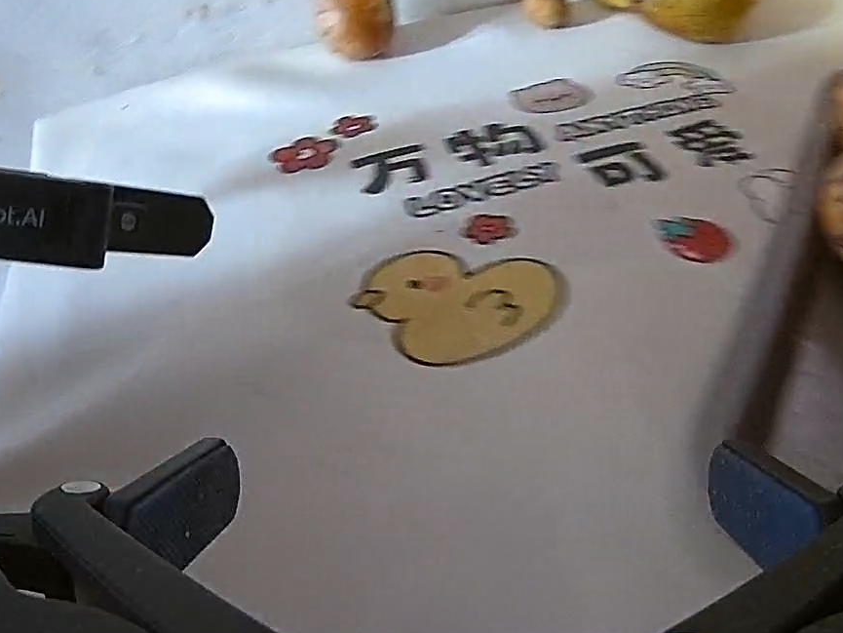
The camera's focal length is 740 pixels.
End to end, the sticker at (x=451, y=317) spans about 7.1 cm.
